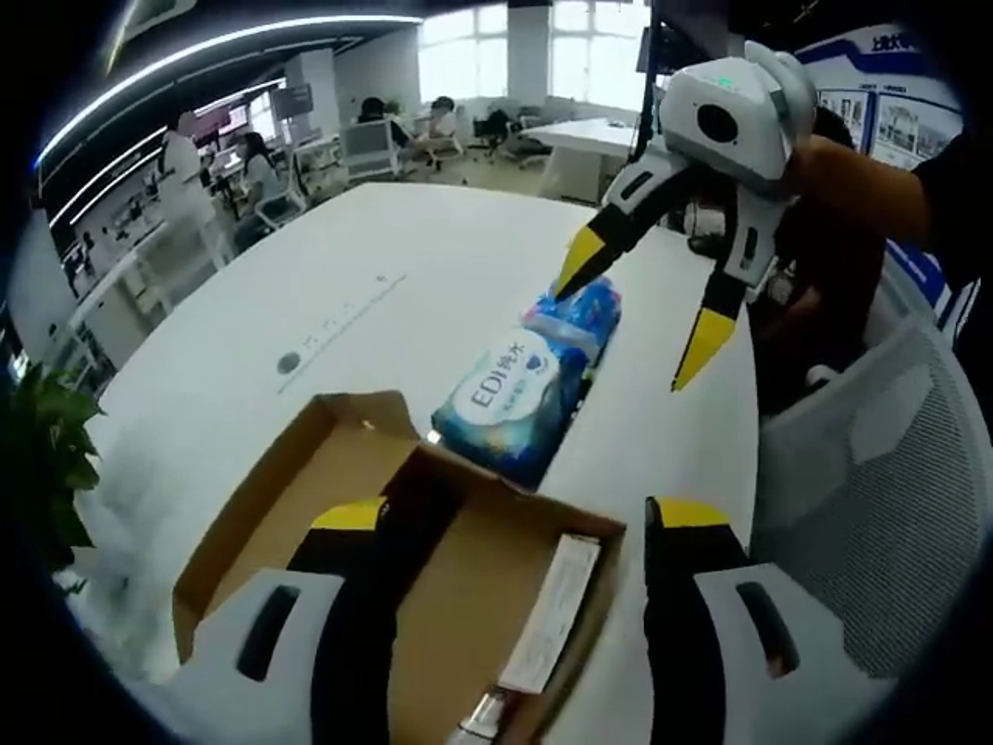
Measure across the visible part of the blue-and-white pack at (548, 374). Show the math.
Real size ≈ 10.6 cm
Edges: (490, 345), (582, 391)
Size in pixels = √((582 - 490)² + (391 - 345)²) = 103 px
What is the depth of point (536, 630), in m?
0.151
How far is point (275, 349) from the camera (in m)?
0.402
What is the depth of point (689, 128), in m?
0.122
